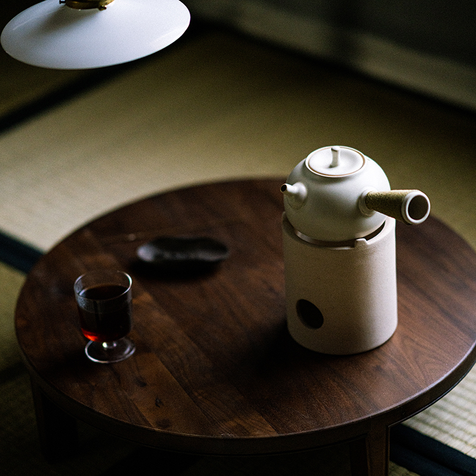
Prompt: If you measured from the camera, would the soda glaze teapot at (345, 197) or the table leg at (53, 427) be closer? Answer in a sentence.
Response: Of the soda glaze teapot at (345, 197) and the table leg at (53, 427), the lower depth value goes to the soda glaze teapot.

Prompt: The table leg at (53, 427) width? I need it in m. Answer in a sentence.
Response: From the image, the width of the table leg at (53, 427) is estimated at 0.047 metres.

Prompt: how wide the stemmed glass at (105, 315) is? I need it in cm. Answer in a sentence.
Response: The real width of the stemmed glass at (105, 315) is roughly 5.6 centimetres.

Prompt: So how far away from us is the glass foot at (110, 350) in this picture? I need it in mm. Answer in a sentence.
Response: From where the picture was taken, the glass foot at (110, 350) is about 1178 millimetres away.

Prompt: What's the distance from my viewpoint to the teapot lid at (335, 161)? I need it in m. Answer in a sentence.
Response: In this image, the depth of the teapot lid at (335, 161) is roughly 1.091 metres.

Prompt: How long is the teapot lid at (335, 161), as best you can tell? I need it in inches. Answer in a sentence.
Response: Tip to tip, the teapot lid at (335, 161) measures about 2.4 inches.

